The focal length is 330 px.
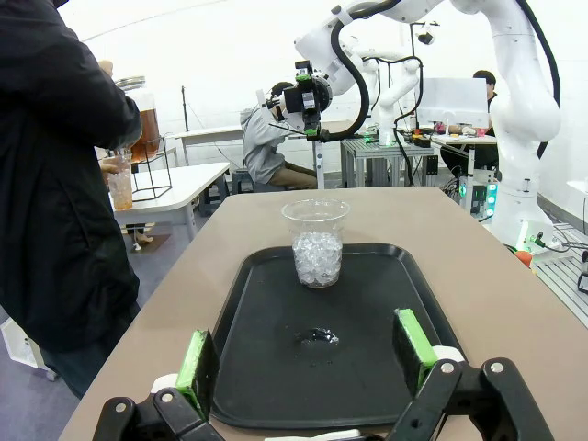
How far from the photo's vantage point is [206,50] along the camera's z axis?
363.1 cm

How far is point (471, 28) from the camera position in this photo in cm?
324.6

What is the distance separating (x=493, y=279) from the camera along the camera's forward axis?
43.0 centimetres

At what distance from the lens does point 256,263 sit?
1.756 feet

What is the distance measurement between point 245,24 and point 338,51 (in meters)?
3.566

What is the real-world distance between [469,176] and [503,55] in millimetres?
2042

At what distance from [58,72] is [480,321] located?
634mm

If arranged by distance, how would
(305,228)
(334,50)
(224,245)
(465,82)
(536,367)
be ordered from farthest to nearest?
(465,82) > (334,50) > (224,245) > (305,228) > (536,367)

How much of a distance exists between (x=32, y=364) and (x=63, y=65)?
5.529 feet

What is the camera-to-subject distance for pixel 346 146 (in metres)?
2.501

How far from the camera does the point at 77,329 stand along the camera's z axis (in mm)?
426

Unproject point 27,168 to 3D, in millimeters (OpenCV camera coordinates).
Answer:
(-371, -80, 351)

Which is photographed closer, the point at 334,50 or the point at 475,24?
the point at 334,50

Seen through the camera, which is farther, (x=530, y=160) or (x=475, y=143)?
(x=475, y=143)

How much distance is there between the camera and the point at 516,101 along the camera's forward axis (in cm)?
58.4

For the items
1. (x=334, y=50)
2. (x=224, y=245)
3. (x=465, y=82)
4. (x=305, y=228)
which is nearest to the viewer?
(x=305, y=228)

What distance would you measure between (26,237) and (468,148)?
282.4cm

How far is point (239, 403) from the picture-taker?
279 millimetres

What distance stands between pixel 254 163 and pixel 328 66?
1777mm

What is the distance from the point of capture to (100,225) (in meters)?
0.463

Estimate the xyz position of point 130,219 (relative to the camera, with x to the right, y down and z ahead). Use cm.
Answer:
(-47.5, -2.0, 88.9)

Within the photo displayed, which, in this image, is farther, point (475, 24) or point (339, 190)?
point (475, 24)

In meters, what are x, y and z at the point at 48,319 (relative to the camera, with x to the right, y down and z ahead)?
(-0.370, 0.140, 0.390)
